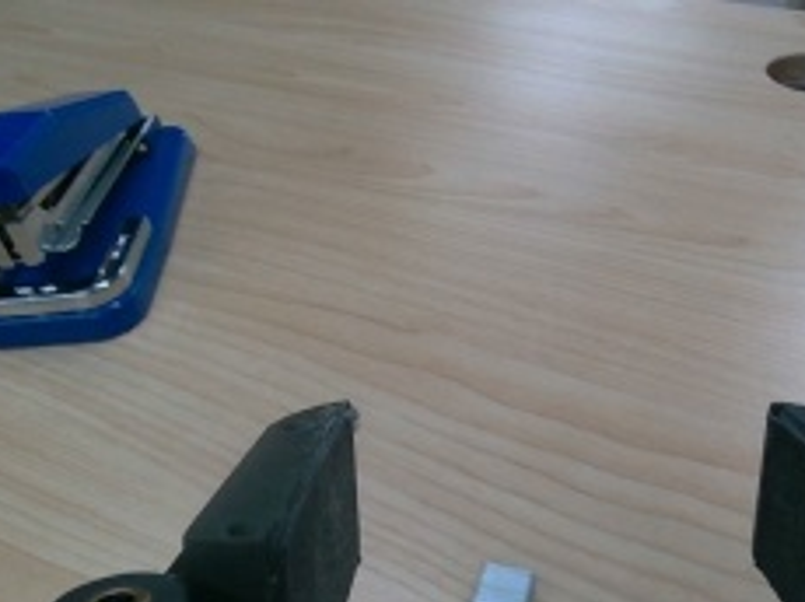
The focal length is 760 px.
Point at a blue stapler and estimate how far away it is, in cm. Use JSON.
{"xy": [64, 169], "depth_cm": 25.1}
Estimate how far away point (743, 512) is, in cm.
20.0
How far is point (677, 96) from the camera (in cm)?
36.8
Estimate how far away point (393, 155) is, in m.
0.34
